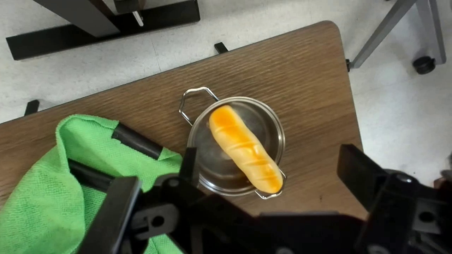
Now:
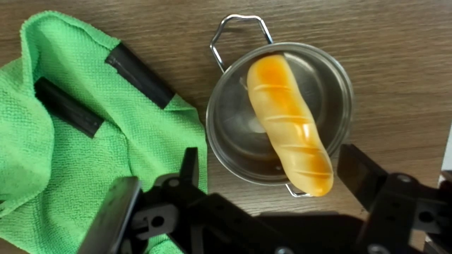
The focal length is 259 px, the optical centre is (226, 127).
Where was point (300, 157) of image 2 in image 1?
[256, 168]
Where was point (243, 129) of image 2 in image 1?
[217, 160]
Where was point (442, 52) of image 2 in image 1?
[331, 77]
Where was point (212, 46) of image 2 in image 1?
[180, 111]
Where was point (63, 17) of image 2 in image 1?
[81, 116]
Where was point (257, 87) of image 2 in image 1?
[217, 129]
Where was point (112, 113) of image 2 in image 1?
[121, 171]
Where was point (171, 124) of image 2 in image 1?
[165, 168]
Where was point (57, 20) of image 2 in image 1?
[76, 119]
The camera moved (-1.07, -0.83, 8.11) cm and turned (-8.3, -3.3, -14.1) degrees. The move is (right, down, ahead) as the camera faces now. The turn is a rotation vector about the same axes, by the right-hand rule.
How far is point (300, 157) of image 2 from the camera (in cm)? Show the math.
Match in image 1: (256, 168)
Lens distortion: small
Without the rotation = (256, 168) rotated by (8.3, 3.3, 14.1) degrees = (264, 138)
Shift in x = 264 - 300 = -36 px
Pixels from centre = 264 - 226 = 38 px
Depth = (focal length * move right - pixels from centre * move ahead) / shift = (259 * (-1.07) - 38 * 8.11) / (-36) = (-277.13 - 308.18) / (-36) = -585.31 / (-36) = 16.3 cm
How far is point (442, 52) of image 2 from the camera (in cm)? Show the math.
Match in image 1: (331, 77)
Lens distortion: small
Without the rotation = (331, 77) rotated by (8.3, 3.3, 14.1) degrees = (367, 66)
Shift in x = 367 - 442 = -75 px
Pixels from centre = 367 - 226 = 141 px
Depth = (focal length * move right - pixels from centre * move ahead) / shift = (259 * (-1.07) - 141 * 8.11) / (-75) = (-277.13 - 1143.51) / (-75) = -1420.64 / (-75) = 18.9 cm
